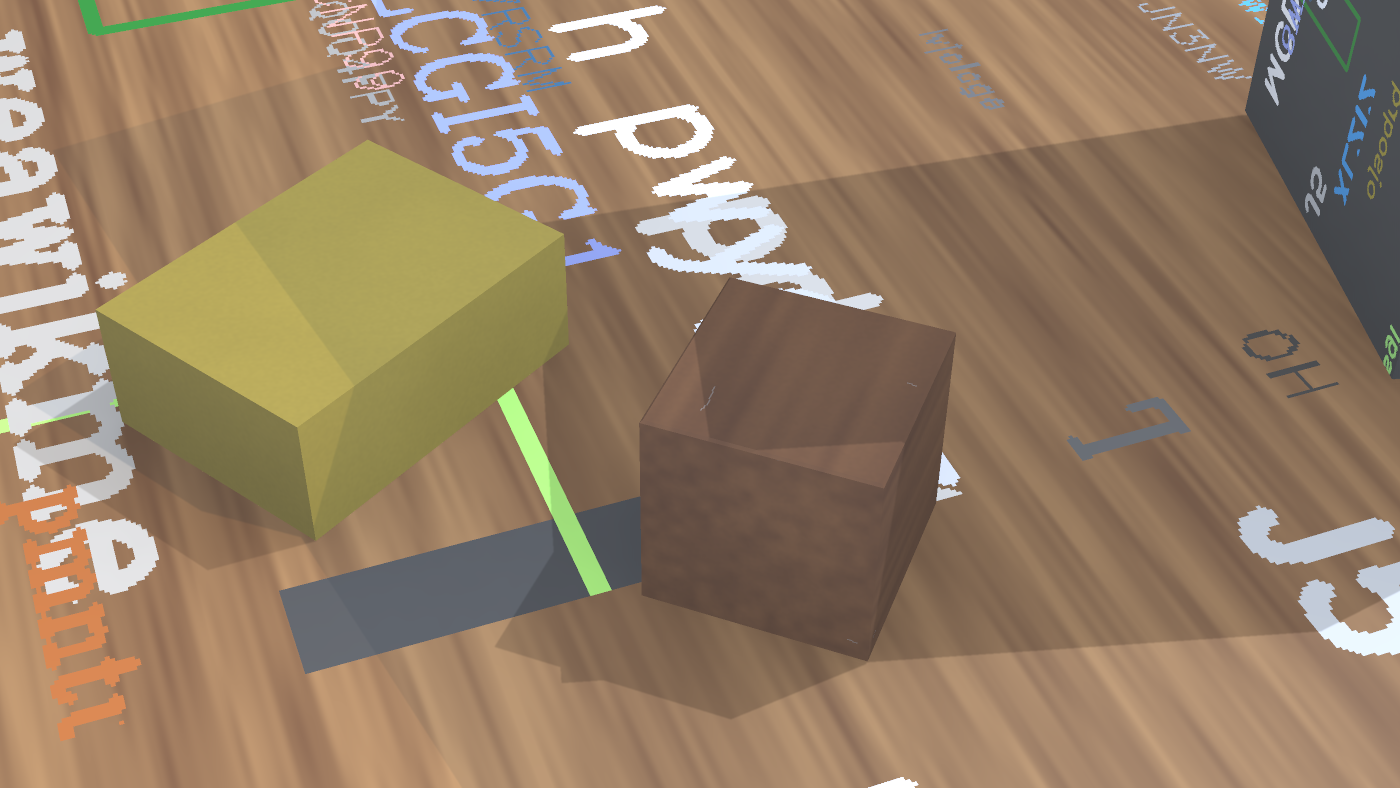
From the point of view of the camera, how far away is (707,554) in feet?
0.824

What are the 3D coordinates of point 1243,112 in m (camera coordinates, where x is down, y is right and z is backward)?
(-0.049, 0.094, -0.348)

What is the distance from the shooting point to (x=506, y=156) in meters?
0.336

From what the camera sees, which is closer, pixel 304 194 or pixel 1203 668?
pixel 1203 668

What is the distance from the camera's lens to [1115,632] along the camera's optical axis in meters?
0.257

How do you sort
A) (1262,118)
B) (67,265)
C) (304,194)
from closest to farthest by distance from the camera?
(304,194) < (67,265) < (1262,118)

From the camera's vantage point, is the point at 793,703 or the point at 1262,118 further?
the point at 1262,118

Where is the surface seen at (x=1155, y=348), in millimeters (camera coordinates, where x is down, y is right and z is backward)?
(-7, 68, -300)

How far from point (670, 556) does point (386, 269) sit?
0.060 metres

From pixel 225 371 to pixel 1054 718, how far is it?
0.376 feet

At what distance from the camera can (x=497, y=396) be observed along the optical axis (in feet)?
0.950

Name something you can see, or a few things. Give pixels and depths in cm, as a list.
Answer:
- block (337, 333): 26.9 cm

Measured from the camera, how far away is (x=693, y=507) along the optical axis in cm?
24.7

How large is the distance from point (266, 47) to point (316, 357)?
0.379ft

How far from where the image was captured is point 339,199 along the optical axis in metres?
0.292

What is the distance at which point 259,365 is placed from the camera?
0.264 meters

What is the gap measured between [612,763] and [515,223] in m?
0.085

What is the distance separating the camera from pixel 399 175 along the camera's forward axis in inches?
11.68
